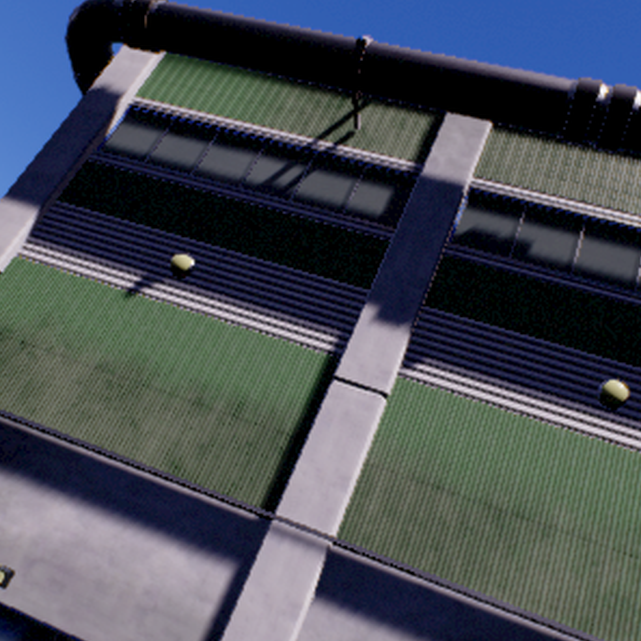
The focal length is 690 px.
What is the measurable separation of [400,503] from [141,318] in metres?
5.82

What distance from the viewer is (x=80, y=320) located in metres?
13.0

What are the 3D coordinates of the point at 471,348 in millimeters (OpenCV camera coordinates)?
(2637, 477, 11953)

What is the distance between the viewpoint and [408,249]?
12.9 m

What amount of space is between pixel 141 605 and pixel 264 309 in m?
5.29

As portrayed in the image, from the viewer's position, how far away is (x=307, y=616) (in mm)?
10007

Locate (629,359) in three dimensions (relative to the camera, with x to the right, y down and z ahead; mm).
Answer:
(5240, 648, 11578)

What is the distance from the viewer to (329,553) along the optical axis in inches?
410

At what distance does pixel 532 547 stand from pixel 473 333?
146 inches

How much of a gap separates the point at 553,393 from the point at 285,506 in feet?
15.6

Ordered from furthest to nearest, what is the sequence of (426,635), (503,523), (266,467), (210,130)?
1. (210,130)
2. (266,467)
3. (503,523)
4. (426,635)

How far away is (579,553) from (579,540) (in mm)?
188

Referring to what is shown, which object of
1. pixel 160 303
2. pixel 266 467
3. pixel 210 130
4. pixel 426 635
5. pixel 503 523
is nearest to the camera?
pixel 426 635

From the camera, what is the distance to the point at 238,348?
12.4 meters

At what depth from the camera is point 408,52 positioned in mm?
13435

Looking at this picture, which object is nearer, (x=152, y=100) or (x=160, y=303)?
(x=160, y=303)

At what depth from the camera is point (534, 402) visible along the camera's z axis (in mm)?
11342

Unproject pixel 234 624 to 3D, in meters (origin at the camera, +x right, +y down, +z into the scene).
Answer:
(-1.21, 4.30, 9.85)

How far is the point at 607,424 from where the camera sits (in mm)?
11041

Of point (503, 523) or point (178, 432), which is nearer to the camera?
point (503, 523)

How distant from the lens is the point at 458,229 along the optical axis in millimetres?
13439

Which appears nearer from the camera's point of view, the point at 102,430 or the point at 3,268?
the point at 102,430

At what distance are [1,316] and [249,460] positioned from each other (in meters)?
5.74
